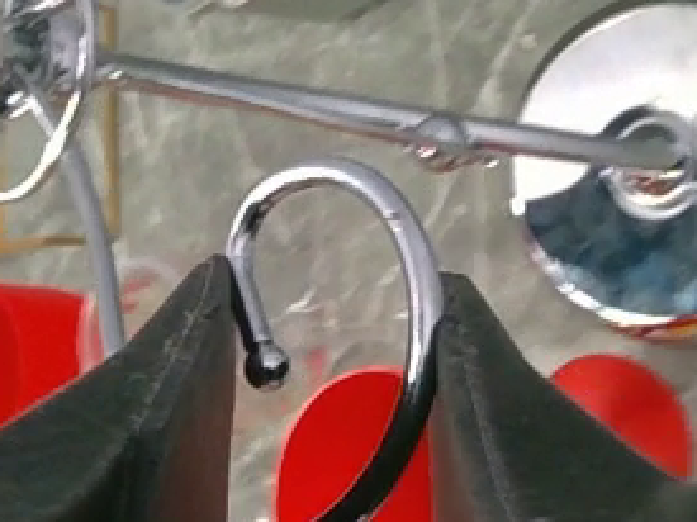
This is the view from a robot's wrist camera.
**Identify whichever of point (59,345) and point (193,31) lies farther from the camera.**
Point (193,31).

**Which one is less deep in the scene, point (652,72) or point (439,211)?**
Point (652,72).

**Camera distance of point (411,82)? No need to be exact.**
543mm.

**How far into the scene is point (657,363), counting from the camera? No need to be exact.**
462mm.

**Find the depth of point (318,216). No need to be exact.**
578mm.

